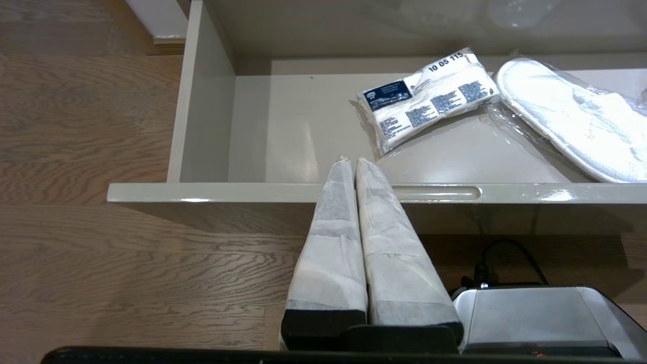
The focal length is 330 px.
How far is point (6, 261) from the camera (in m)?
0.939
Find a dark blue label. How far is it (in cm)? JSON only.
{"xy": [382, 96], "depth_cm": 52.1}
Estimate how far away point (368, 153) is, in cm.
53.0
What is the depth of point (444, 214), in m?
0.350
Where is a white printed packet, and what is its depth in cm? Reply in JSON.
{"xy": [450, 87], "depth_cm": 50.2}
